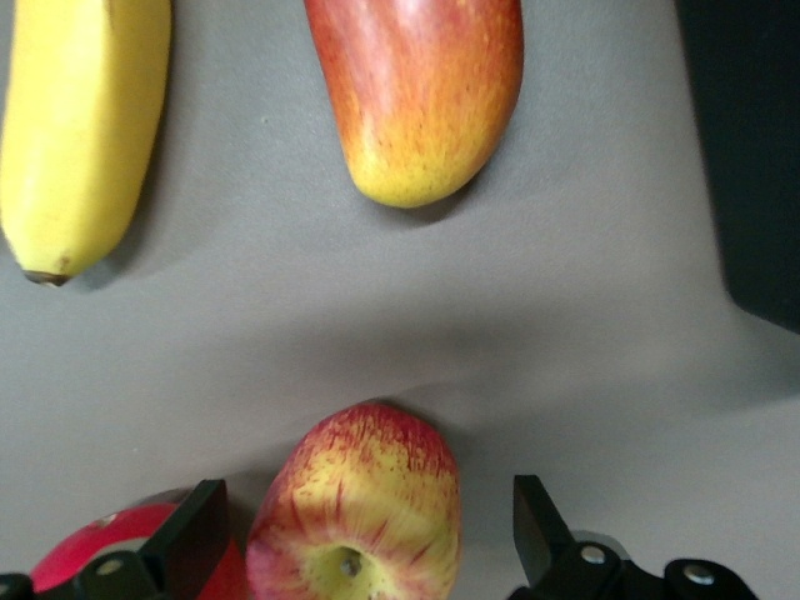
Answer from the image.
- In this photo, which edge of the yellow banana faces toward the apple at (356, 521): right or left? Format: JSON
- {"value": "right"}
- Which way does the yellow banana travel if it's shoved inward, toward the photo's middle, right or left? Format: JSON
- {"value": "right"}
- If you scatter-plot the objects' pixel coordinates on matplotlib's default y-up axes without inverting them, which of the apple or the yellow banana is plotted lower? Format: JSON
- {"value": "the yellow banana"}
